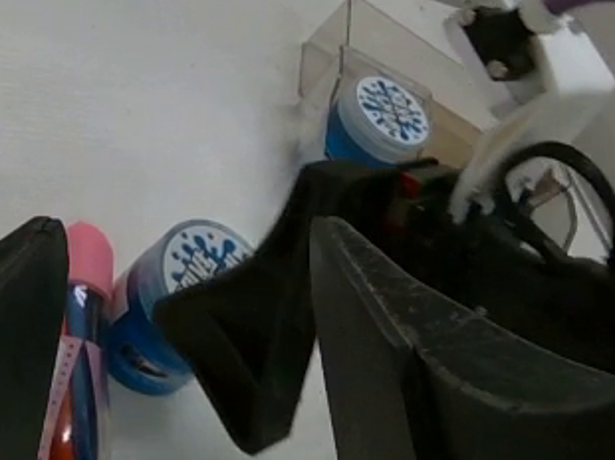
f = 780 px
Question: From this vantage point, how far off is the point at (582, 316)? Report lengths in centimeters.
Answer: 23.7 centimeters.

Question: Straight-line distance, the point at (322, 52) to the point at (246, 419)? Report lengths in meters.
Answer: 0.400 meters.

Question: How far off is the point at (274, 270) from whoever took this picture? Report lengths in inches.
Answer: 10.0 inches.

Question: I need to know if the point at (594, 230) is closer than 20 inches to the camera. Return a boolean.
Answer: False

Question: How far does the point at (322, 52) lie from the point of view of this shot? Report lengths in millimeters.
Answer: 610 millimeters.

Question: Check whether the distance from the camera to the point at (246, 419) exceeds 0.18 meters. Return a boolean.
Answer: True

